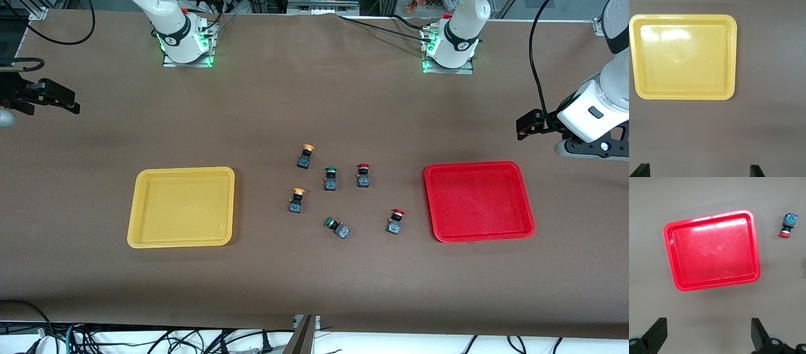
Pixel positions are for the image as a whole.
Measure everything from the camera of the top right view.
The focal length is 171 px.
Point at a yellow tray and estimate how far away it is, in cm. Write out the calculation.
Position in the image: (685, 94)
Opposite edges: (631, 57), (736, 57)
Apparent size = 736 - 631 = 105 px
Real size ~ 33.5 cm
Depth = focal length * real size / apparent size = 171 * 33.5 / 105 = 54.6 cm
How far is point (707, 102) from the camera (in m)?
0.603
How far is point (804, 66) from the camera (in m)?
0.566
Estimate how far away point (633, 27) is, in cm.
52.2
